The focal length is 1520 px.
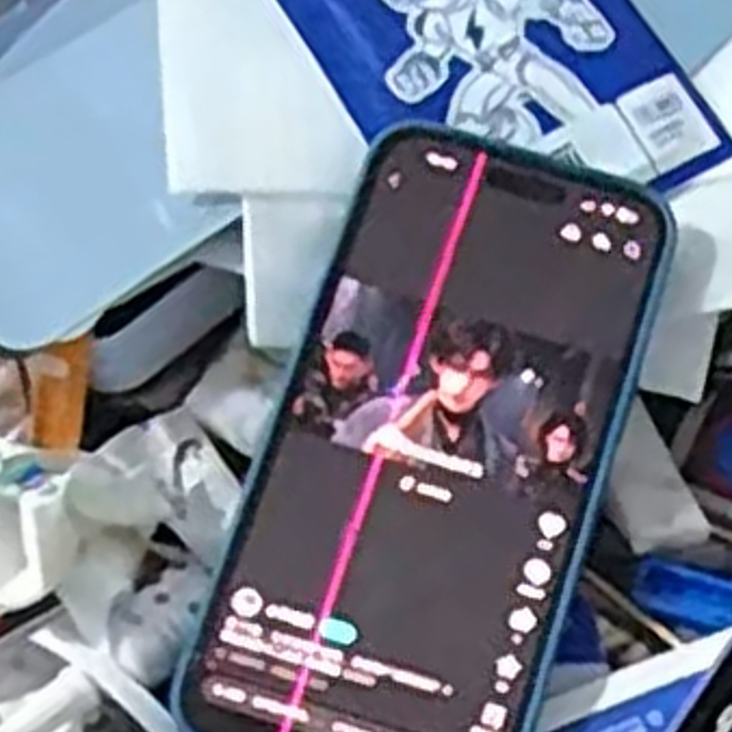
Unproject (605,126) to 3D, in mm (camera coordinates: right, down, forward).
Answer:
(64, -64, 404)

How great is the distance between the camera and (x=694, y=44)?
0.420 m

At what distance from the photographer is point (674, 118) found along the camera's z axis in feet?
1.333

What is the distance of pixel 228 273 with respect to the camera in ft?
1.337

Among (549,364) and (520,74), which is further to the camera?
(520,74)

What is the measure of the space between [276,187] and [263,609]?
4.25 inches

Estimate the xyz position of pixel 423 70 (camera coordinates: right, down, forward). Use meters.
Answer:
(0.016, -0.079, 0.410)

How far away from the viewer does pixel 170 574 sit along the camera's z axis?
0.379 metres

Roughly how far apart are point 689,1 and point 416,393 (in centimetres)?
14.8

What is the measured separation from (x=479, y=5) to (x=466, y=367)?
11.1 centimetres

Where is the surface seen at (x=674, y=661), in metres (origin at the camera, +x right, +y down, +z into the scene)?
(0.073, 0.071, 0.355)

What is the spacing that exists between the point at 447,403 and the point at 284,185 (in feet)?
0.235

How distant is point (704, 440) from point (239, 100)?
0.151m

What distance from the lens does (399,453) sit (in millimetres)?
363

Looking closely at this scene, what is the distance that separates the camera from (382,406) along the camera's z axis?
1.208ft

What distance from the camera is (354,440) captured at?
1.204 feet

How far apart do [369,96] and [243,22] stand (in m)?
0.038

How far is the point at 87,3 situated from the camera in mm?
434

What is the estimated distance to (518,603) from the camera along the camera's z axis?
35.1 cm

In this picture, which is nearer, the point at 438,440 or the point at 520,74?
the point at 438,440
